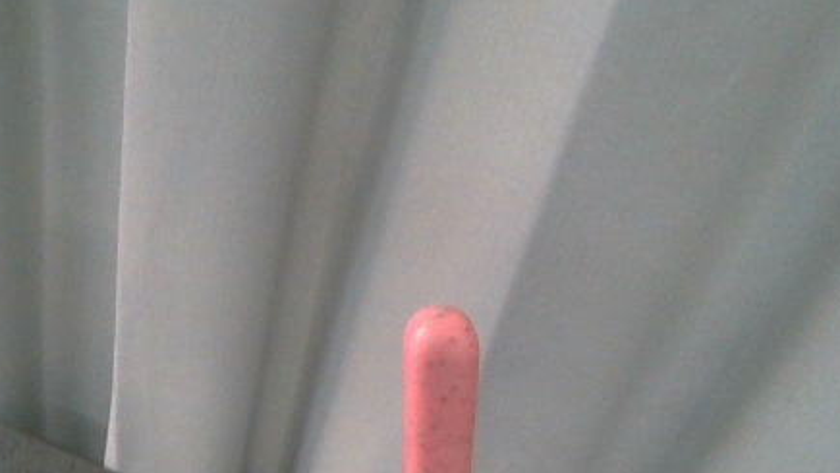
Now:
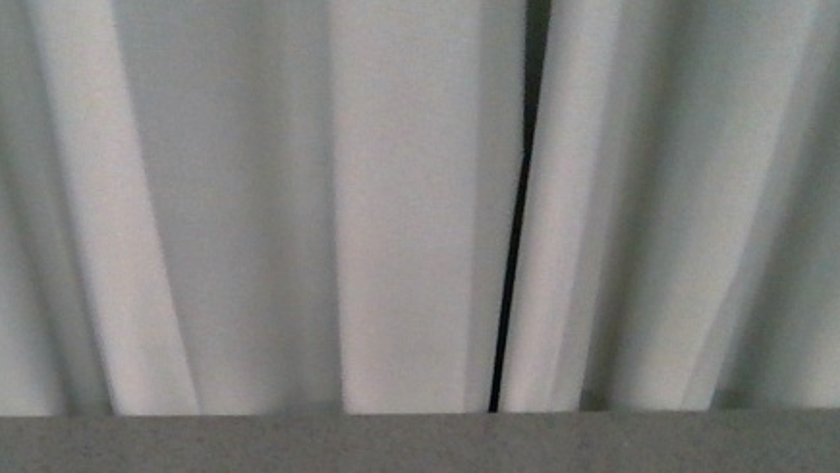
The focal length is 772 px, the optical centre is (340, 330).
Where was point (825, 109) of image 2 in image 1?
out of view
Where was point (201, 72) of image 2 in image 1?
[660, 194]
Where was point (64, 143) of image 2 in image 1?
[389, 210]
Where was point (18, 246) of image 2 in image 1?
[262, 308]
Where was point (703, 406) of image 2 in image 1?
out of view
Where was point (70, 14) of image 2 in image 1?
[502, 43]
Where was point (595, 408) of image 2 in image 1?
out of view
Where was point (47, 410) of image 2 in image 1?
out of view
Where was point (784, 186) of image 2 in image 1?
out of view
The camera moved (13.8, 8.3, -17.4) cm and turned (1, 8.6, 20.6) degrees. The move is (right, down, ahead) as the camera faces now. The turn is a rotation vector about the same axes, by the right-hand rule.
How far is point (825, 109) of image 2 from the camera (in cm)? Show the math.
Match in image 1: out of view, so can't triangulate
Depth by eye ≈ 50.9 cm
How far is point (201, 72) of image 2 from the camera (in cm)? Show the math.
Match in image 1: (660, 194)
Lens distortion: small
Corrected for the turn = (660, 194) rotated by (-1, -8.6, -20.6) degrees = (471, 134)
Disparity in x = 471 − 201 = 270 px
Pixels from centre = 471 − 340 = 131 px
Depth = (focal length × move right − pixels from centre × move ahead) / disparity = (772 × 13.8 − 131 × (-17.4)) / 270 = (10653.6 − (-2279.4)) / 270 = 12933 / 270 = 47.9 cm
